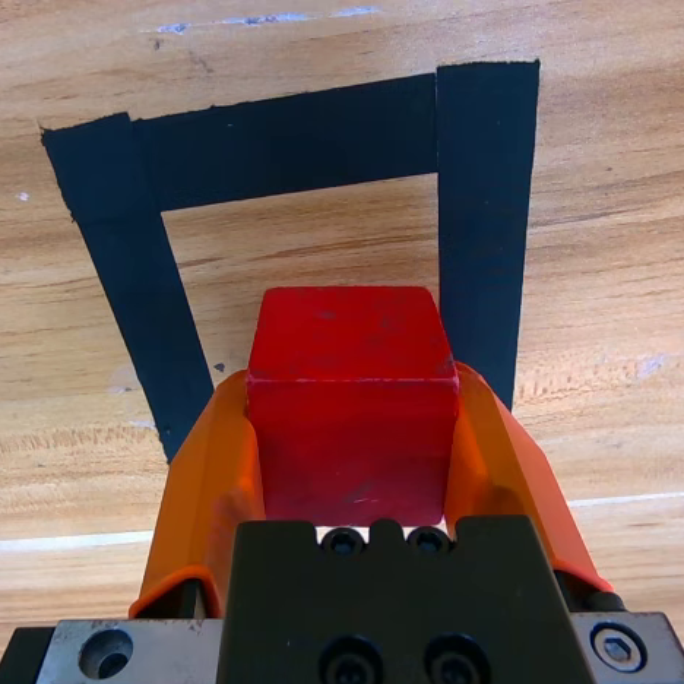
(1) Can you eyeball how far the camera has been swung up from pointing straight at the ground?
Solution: about 34 degrees
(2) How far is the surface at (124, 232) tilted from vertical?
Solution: about 89 degrees
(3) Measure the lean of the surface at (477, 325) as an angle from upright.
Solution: about 90 degrees
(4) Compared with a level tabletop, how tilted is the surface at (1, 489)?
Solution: about 0 degrees
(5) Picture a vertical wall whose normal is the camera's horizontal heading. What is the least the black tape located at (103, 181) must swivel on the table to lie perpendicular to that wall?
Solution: about 5 degrees
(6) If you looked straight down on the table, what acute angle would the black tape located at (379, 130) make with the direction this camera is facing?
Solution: about 85 degrees
